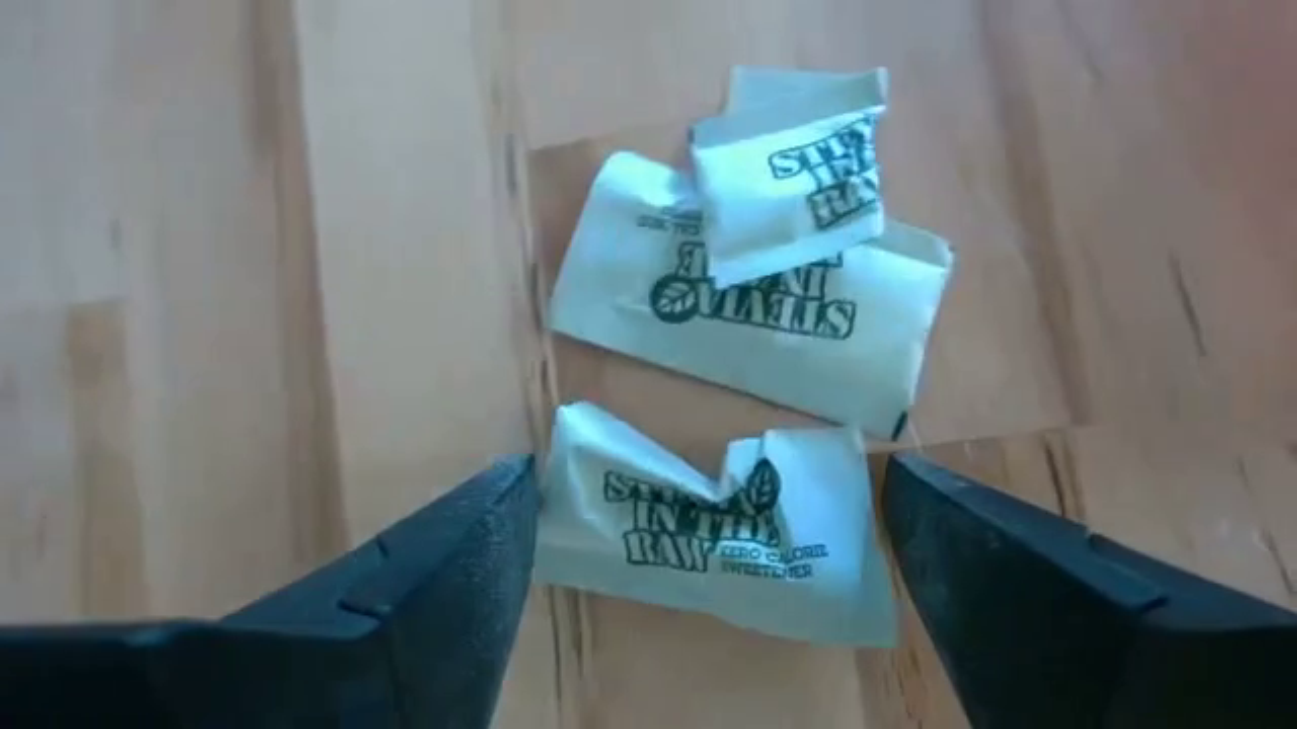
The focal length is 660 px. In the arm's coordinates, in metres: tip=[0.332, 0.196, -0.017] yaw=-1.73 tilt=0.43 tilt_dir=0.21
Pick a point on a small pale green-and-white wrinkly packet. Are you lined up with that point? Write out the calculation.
Small pale green-and-white wrinkly packet: at (744, 547)
Going straight down, the gripper lands at: (723, 478)
Offset right in the picture ≈ 0.004 m
Offset up in the picture ≈ -0.008 m
Picture right, in the arm's axes = (cos(yaw), sin(yaw)) = (cos(-1.73), sin(-1.73)) = (-0.159, -0.987)
Picture up, in the arm's axes = (-sin(yaw), cos(yaw)) = (0.987, -0.159)
Move = offset right × picture right + offset up × picture up = 0.004 × (-0.159, -0.987) + (-0.008) × (0.987, -0.159) = (-0.009, -0.003) m
New position = tip + move = (0.332, 0.196) + (-0.009, -0.003) = (0.323, 0.193) m
Distance to move = √((-0.009)² + (-0.003)²) = 0.009 m
Lined up (within 0.02 m)? 0.009 < 0.02, so yes
